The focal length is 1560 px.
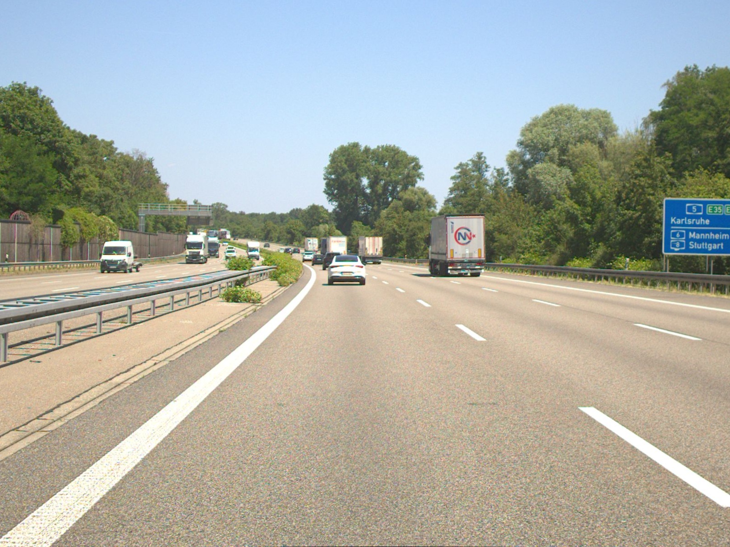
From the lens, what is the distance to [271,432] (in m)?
13.2

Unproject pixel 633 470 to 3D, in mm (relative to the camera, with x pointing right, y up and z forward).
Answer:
(1882, -1371, 10937)

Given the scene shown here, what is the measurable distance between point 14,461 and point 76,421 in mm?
2957

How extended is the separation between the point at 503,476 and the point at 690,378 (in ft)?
28.3

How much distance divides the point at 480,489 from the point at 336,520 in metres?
1.46

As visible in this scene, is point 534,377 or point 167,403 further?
point 534,377

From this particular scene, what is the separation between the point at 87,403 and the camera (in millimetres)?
15910

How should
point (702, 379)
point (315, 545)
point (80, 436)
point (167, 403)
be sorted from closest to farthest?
point (315, 545), point (80, 436), point (167, 403), point (702, 379)

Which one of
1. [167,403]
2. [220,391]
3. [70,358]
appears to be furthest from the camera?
[70,358]

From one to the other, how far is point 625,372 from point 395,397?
15.2ft

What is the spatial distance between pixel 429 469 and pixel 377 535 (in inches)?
105

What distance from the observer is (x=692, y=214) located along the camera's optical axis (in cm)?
7011

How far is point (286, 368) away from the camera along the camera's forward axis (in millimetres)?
20444

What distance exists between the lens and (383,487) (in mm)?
10198

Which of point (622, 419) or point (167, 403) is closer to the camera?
point (622, 419)

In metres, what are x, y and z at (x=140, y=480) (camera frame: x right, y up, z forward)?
(-1.51, -1.38, 10.51)

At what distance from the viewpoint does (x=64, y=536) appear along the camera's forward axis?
8.42 meters

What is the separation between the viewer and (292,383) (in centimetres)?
1806

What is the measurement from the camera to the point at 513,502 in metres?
9.62

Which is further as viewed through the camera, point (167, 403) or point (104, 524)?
point (167, 403)

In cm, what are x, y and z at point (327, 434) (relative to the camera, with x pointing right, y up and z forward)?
(-31, -134, 1312)

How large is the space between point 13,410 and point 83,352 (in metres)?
8.31

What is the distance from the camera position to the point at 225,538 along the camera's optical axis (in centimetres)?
828
